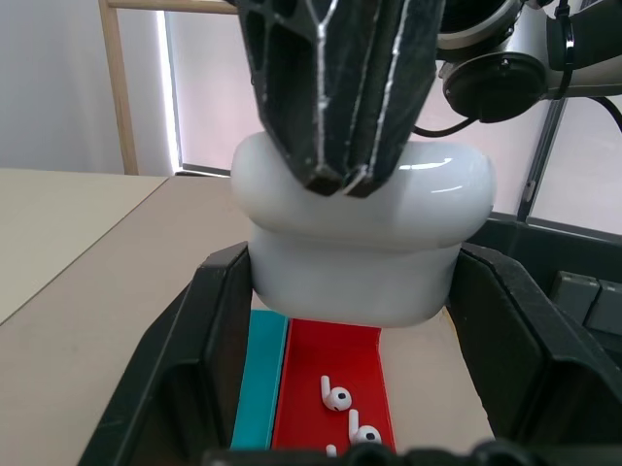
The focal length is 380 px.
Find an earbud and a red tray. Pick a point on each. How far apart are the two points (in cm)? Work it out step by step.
Earbud: at (337, 400), depth ≈ 25.1 cm
Red tray: at (307, 416), depth ≈ 24.6 cm
Difference in the image plane ≈ 2.2 cm
Depth difference = 25.1 - 24.6 = 0.5 cm
Total distance = √(difference in the image plane² + depth difference²) = √(2.2² + 0.5²) = 2.3 cm
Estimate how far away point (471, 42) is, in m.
0.241
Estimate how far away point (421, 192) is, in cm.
7.0
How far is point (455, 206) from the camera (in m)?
0.070
